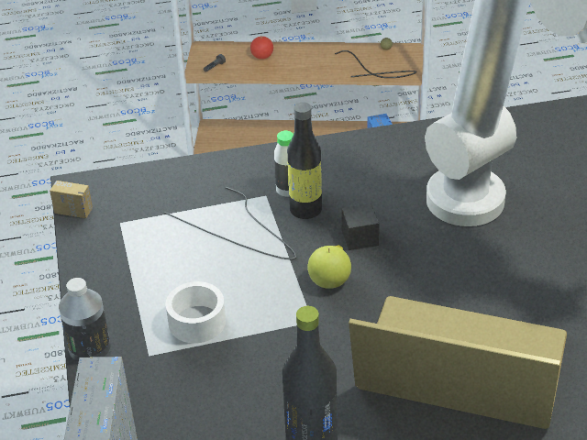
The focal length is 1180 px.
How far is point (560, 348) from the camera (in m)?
1.898
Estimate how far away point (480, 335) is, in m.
1.924
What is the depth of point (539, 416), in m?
1.765
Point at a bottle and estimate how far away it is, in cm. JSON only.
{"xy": [309, 384], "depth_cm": 161.6}
